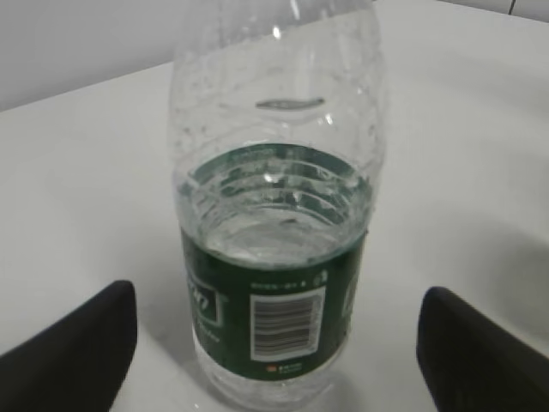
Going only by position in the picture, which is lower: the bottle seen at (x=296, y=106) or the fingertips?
The fingertips are lower in the picture.

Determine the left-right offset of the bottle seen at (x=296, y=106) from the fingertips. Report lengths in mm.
My estimate is 15 millimetres to the right.

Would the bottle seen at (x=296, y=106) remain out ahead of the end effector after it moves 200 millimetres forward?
yes

